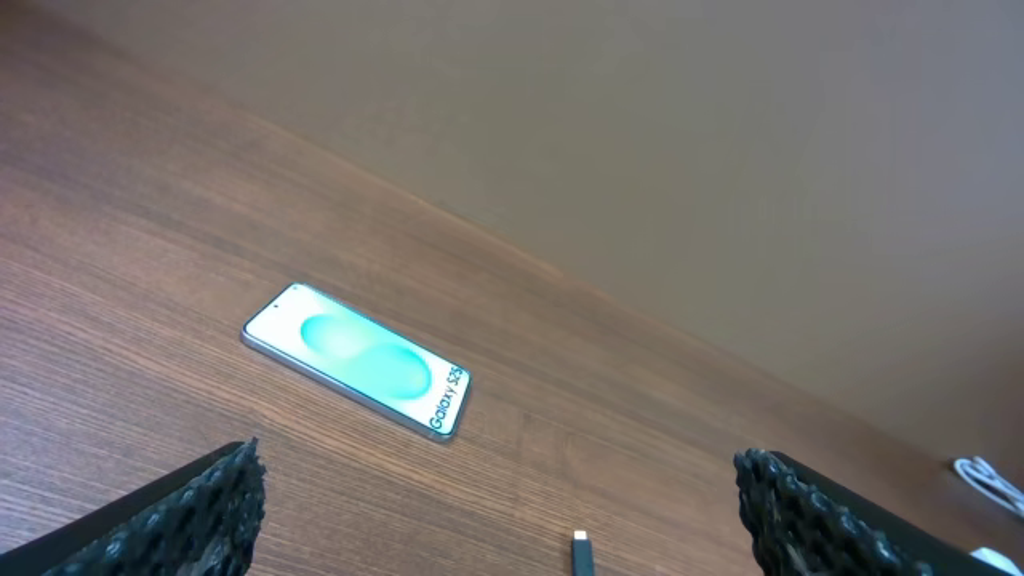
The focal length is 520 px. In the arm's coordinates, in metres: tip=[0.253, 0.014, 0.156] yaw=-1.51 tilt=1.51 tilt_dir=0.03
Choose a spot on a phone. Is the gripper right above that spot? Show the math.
Phone: pixel (308, 330)
Going straight down, the gripper lands: below the image
Gap right in the image ~ -0.066 m
Gap up in the image ~ 0.216 m
Image right, in the arm's axes = (cos(yaw), sin(yaw)) = (cos(-1.51), sin(-1.51)) = (0.061, -0.998)
Image up, in the arm's axes = (-sin(yaw), cos(yaw)) = (0.998, 0.061)
Move = gap right * image right + gap up * image up = -0.066 * (0.061, -0.998) + 0.216 * (0.998, 0.061) = (0.212, 0.079) m
Goal = tip + move = (0.253, 0.014) + (0.212, 0.079) = (0.465, 0.093) m
Length of the move = sqrt(0.212**2 + 0.079**2) = 0.226 m
Lined up (within 0.02 m)? 0.226 >= 0.02, so no
